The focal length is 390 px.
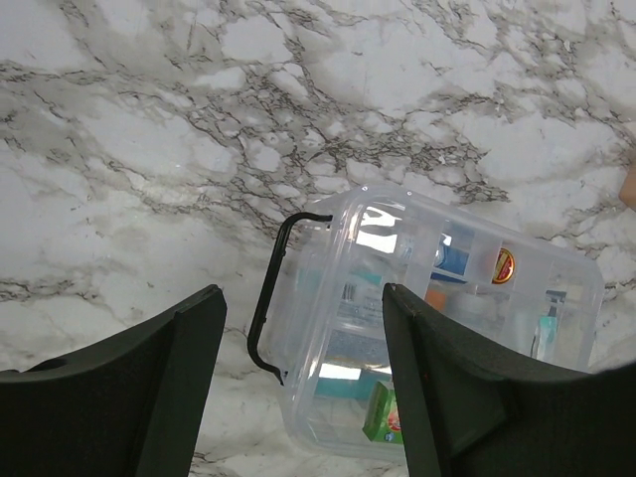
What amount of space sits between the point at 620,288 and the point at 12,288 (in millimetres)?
609

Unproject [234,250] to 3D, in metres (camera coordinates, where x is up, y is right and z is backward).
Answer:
(-0.006, -0.073, -0.327)

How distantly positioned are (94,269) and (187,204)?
0.280 ft

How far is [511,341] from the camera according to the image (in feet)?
0.880

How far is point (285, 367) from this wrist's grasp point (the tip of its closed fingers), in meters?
0.212

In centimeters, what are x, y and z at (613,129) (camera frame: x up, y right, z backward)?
(13.2, 33.7, -44.5)

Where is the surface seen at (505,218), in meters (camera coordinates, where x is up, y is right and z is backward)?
(0.027, 0.192, -0.406)

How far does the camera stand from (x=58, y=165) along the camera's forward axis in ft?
0.940

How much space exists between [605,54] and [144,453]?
568 mm

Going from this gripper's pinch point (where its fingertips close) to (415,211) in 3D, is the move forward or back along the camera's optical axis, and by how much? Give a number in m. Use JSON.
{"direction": "forward", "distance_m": 0.098}

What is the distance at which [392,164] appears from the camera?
1.199 ft

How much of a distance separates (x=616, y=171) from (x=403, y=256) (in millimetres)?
321

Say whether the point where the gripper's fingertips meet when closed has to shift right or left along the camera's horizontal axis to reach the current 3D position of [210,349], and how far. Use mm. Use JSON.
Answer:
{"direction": "left", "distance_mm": 30}

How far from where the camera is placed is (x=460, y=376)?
7.1 cm

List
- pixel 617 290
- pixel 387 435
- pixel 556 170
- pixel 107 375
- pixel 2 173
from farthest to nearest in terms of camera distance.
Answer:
pixel 617 290
pixel 556 170
pixel 2 173
pixel 387 435
pixel 107 375

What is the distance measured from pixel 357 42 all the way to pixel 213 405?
34.3 centimetres

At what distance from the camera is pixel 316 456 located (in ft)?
1.170

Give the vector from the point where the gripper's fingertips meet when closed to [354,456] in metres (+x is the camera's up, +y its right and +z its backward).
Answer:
(-0.110, 0.027, -0.084)

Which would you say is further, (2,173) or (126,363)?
(2,173)

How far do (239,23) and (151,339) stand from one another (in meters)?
0.309

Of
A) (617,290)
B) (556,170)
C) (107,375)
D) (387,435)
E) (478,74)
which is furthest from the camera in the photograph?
(617,290)

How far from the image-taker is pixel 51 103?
0.931ft

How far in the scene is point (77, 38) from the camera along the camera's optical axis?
287 mm

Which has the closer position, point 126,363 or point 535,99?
point 126,363

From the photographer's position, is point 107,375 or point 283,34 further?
point 283,34

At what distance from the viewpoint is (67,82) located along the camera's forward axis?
286 millimetres

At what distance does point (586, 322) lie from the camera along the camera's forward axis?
0.922 feet
